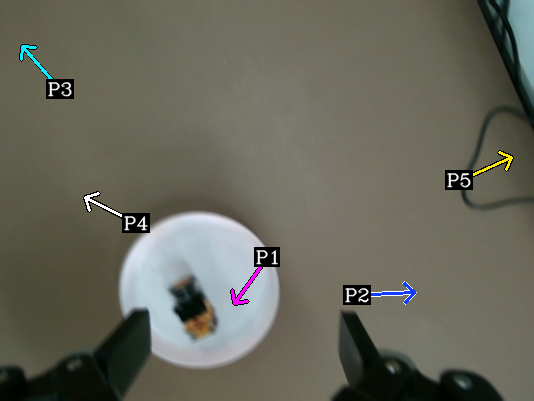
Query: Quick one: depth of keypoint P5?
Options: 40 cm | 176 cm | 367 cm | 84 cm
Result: 40 cm
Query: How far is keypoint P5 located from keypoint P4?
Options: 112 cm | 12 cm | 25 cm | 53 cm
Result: 53 cm
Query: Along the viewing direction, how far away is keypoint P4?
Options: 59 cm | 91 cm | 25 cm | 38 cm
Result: 38 cm
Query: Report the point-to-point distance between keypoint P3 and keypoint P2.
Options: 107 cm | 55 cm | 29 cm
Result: 55 cm
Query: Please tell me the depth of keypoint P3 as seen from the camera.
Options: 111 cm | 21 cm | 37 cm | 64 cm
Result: 37 cm
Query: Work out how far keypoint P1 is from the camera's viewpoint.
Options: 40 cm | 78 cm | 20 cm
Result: 40 cm
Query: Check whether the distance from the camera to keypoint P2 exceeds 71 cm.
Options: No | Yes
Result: No
